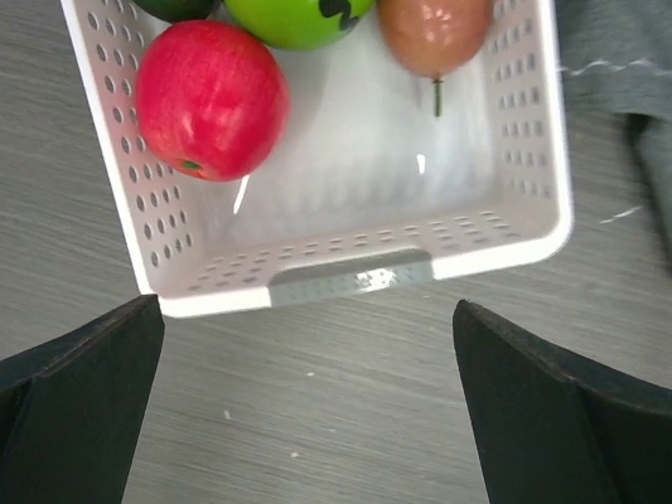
Taking the food near (435, 1) as reference, the red apple near (211, 91) appears on the left side in the photo.
In image terms, the vertical direction the red apple near (211, 91) must move to reach the food near (435, 1) is up.
